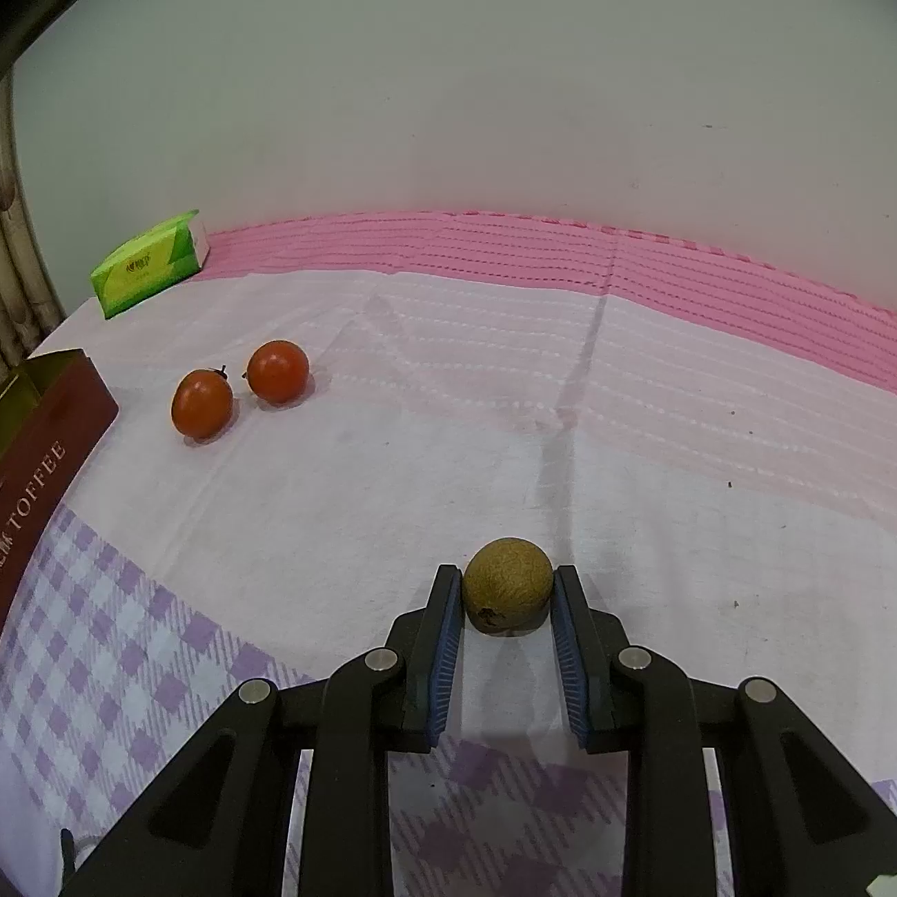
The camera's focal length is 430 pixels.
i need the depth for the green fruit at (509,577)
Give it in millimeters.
It's roughly 110 mm from the lens.

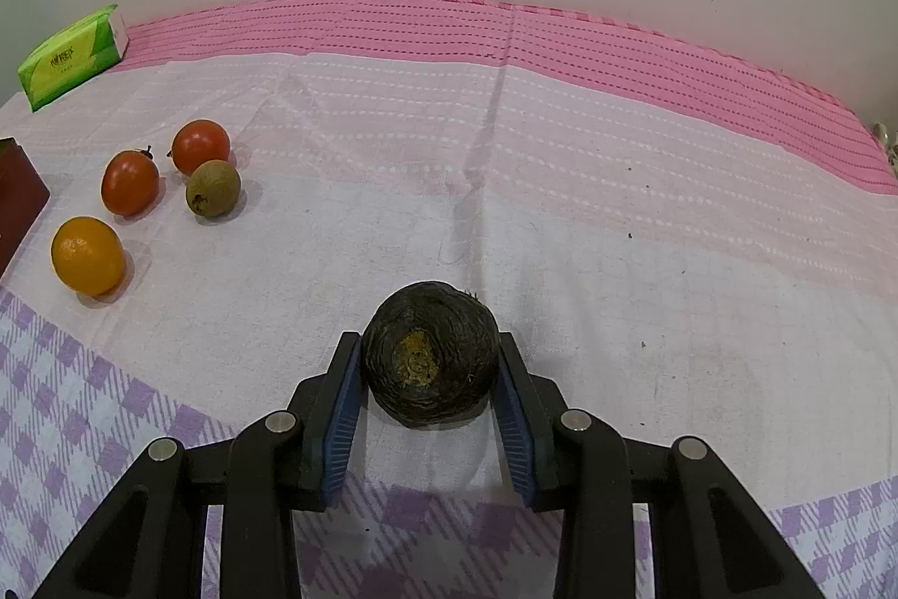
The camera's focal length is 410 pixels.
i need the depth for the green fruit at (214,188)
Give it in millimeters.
It's roughly 155 mm from the lens.

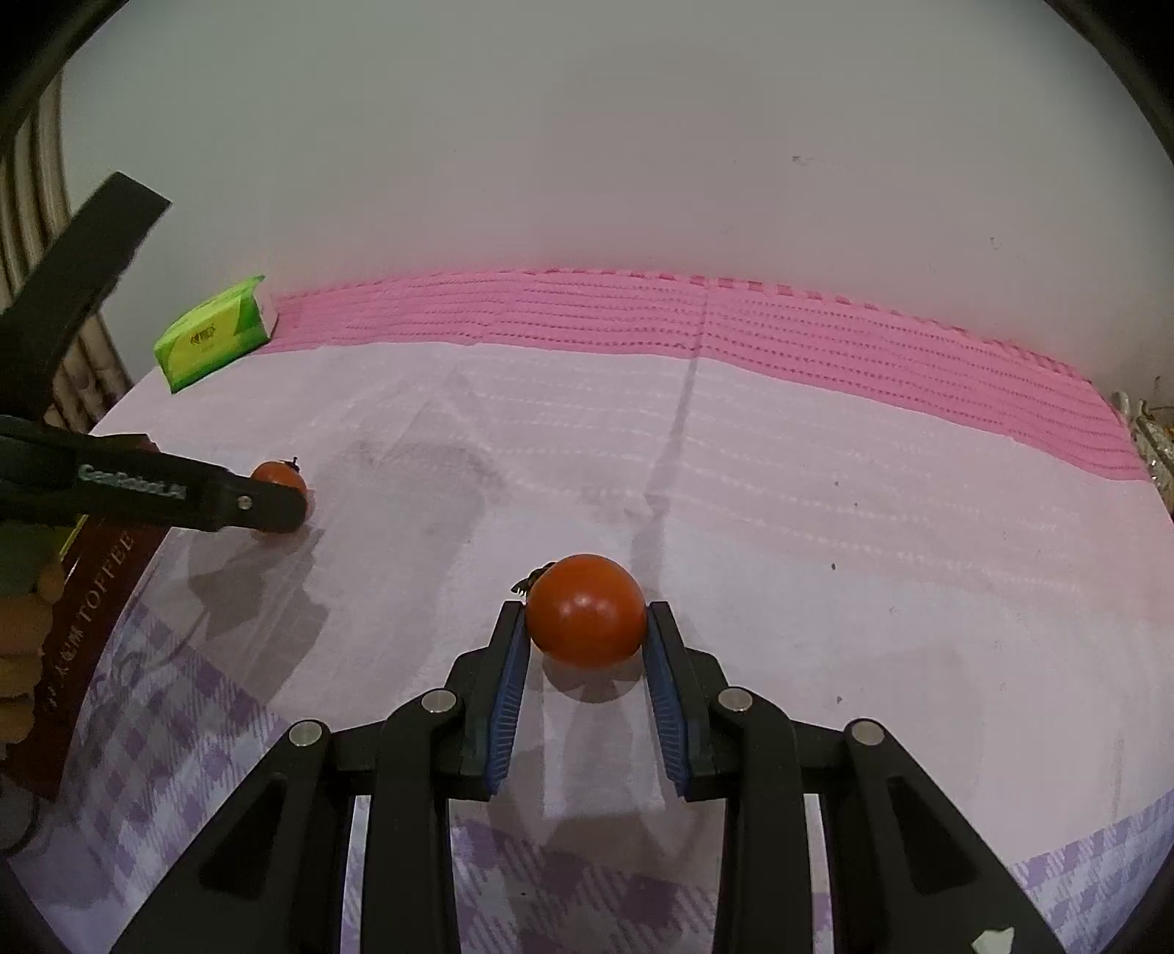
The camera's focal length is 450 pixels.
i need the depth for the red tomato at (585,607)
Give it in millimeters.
It's roughly 107 mm from the lens.

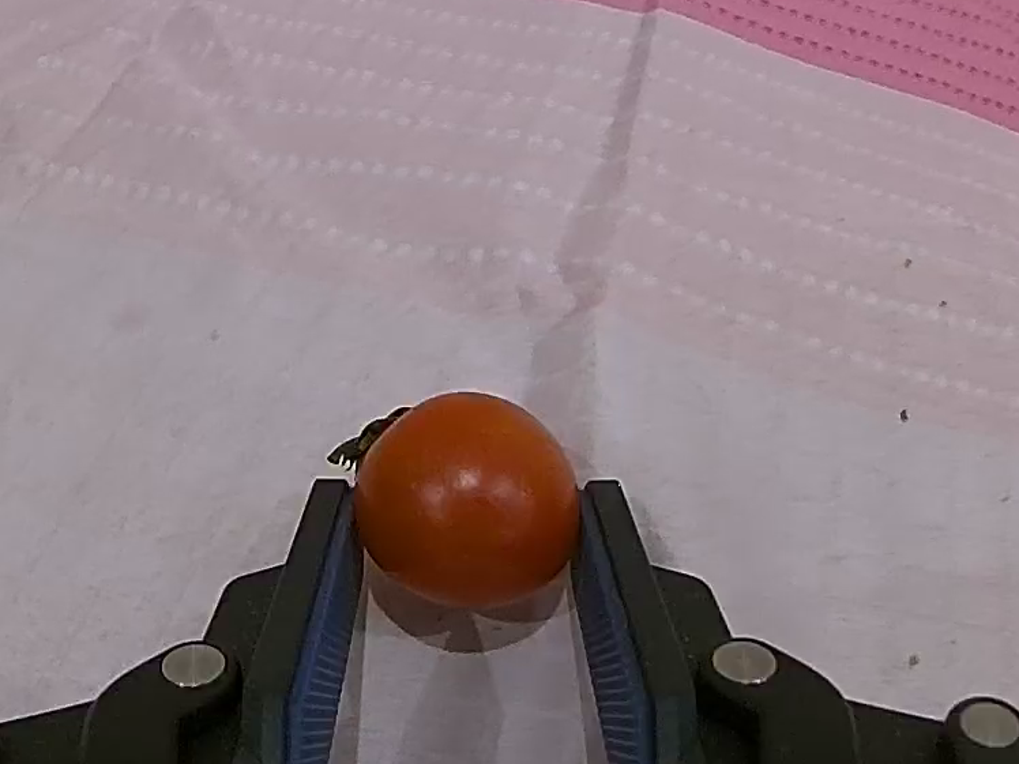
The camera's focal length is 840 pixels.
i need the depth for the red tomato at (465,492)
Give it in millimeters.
It's roughly 107 mm from the lens.

